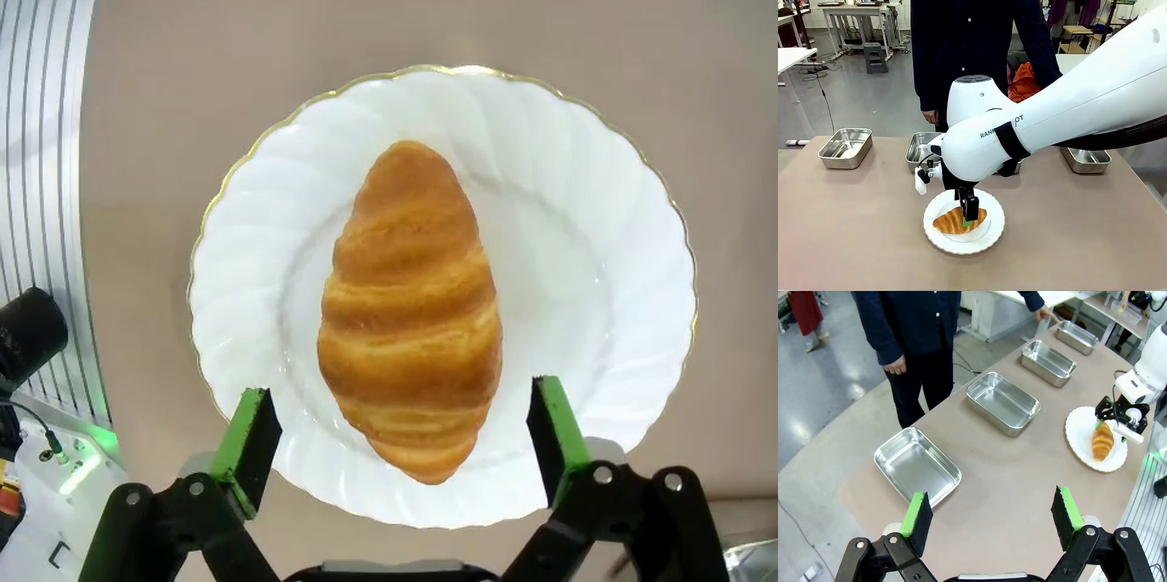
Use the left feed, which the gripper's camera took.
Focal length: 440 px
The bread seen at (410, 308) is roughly 0.063 m across.
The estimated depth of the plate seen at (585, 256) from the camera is 0.157 m.
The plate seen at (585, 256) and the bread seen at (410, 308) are 0.075 m apart.
